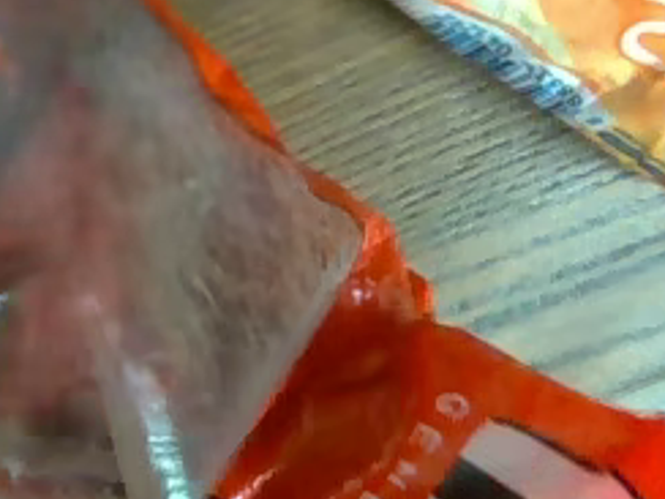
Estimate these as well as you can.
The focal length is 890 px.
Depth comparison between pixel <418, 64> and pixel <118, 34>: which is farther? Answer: Looks like pixel <418, 64>.
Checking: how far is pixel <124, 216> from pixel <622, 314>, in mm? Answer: Somewhere around 91 millimeters.
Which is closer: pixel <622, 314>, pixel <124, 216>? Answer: Pixel <124, 216> is in front.
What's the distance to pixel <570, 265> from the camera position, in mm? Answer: 155 millimeters.
